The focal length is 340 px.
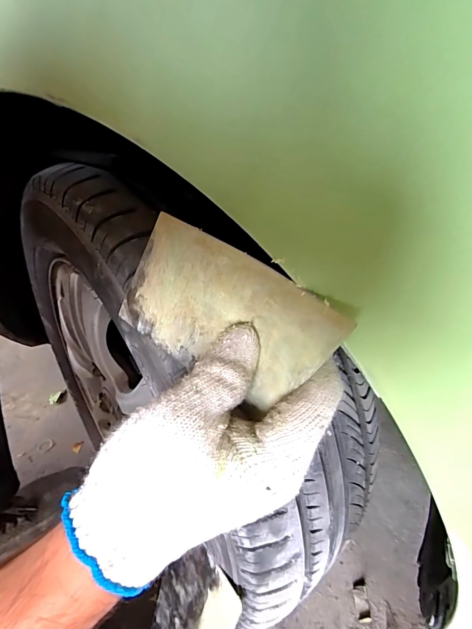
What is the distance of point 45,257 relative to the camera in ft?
1.374

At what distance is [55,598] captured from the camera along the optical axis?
129mm

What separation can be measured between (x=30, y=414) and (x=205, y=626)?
0.621 metres

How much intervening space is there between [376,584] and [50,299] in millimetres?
639

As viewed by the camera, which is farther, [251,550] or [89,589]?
[251,550]

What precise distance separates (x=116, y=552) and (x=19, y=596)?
42 millimetres

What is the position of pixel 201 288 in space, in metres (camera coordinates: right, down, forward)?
(-0.020, -0.015, 0.194)

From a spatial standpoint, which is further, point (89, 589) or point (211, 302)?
point (211, 302)

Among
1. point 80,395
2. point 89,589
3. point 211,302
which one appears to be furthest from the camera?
point 80,395

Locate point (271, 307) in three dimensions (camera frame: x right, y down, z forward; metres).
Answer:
(0.017, -0.004, 0.163)

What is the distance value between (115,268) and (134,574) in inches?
6.62

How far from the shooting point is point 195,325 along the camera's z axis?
0.642 feet

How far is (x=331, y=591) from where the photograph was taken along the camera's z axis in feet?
1.642

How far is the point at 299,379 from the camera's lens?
14.7 cm

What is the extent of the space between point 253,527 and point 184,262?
17.5cm

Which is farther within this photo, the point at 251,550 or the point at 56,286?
the point at 56,286

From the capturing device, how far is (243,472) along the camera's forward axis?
0.134 metres

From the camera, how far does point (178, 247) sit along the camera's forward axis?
20.3cm

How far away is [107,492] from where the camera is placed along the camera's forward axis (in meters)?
0.139

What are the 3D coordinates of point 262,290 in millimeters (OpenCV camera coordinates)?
(13, -12, 169)

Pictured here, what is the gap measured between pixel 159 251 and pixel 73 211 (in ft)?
0.319

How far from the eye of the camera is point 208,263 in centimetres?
19.1

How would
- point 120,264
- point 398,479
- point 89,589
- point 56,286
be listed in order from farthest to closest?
point 398,479 > point 56,286 > point 120,264 > point 89,589
